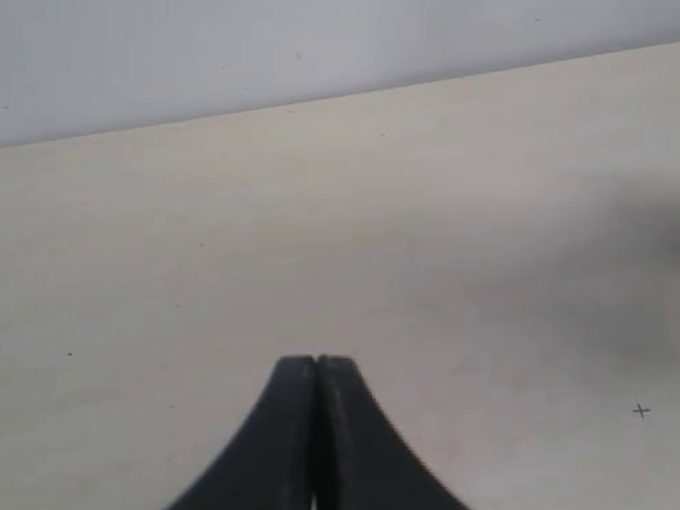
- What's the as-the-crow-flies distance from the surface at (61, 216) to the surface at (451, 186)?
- approximately 304 mm
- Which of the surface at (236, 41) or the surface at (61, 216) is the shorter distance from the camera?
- the surface at (61, 216)
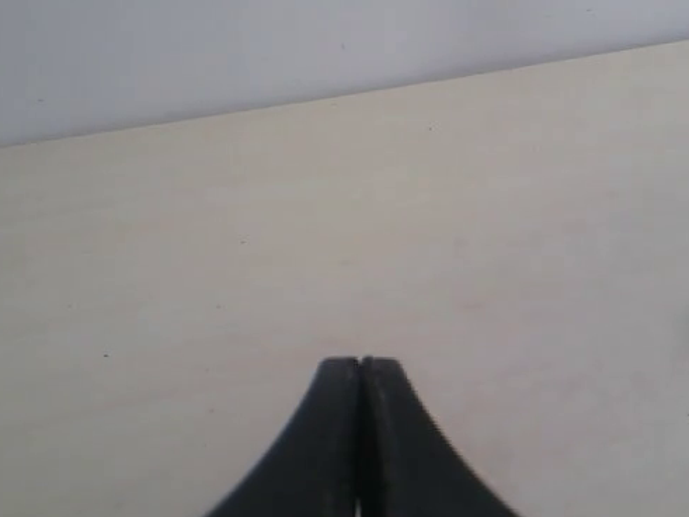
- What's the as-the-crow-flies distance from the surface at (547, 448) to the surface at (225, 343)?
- approximately 192 mm
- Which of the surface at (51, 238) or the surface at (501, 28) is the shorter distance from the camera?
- the surface at (51, 238)
